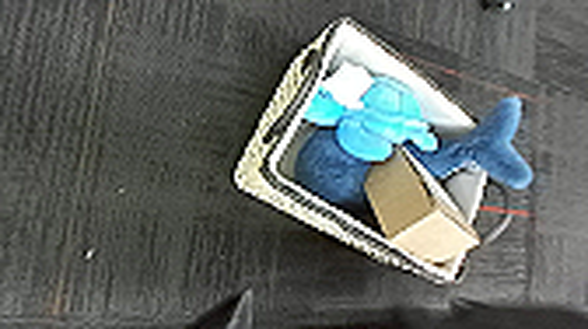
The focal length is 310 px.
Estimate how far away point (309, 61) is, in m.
0.471
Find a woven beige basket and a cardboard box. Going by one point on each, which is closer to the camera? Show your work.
Woven beige basket: pixel (344, 43), depth ≈ 49.9 cm
Cardboard box: pixel (425, 225), depth ≈ 43.9 cm
Comparison: 43.9 < 49.9
Answer: cardboard box
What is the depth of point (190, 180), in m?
0.540
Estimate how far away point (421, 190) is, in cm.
43.9
